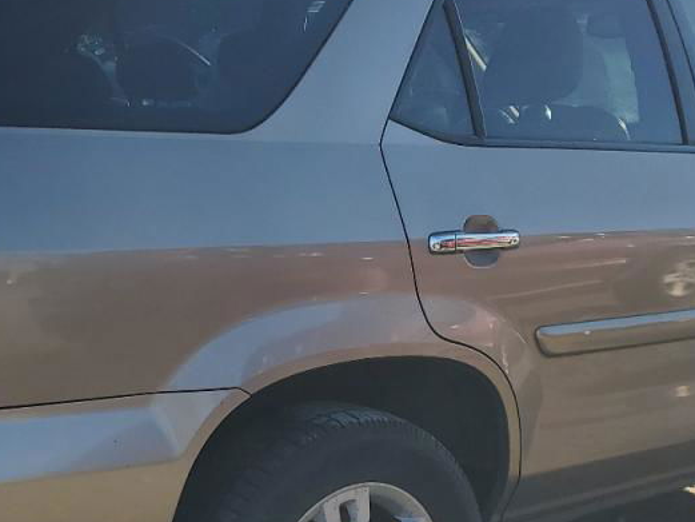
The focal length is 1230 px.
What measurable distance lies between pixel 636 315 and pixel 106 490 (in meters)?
1.44

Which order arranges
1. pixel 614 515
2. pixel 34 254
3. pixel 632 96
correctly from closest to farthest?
pixel 34 254, pixel 632 96, pixel 614 515

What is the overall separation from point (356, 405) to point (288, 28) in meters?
0.79

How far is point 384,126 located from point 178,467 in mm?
840

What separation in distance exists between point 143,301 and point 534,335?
1.01 metres

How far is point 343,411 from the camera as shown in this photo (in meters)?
2.50

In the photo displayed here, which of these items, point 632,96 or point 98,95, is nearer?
point 98,95

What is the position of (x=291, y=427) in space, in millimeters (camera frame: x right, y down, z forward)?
(-111, 329, 2403)

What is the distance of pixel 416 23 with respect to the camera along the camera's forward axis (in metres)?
2.70

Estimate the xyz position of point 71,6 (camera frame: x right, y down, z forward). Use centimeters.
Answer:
(-50, -46, 225)

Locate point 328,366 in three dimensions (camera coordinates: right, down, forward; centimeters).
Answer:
(-4, 21, 248)

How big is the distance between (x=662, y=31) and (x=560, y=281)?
0.89 metres

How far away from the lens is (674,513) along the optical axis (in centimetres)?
439

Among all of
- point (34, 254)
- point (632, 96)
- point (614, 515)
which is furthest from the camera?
point (614, 515)

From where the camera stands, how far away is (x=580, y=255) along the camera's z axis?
2845mm

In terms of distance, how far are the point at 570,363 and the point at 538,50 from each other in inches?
30.1

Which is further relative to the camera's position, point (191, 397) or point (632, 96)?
point (632, 96)

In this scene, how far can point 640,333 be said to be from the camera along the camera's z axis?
9.87 feet

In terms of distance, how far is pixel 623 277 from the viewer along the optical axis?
9.65ft

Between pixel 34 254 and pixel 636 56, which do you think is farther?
pixel 636 56

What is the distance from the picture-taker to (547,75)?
304 cm

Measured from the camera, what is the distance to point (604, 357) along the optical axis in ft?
9.65

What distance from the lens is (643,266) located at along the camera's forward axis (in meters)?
2.99
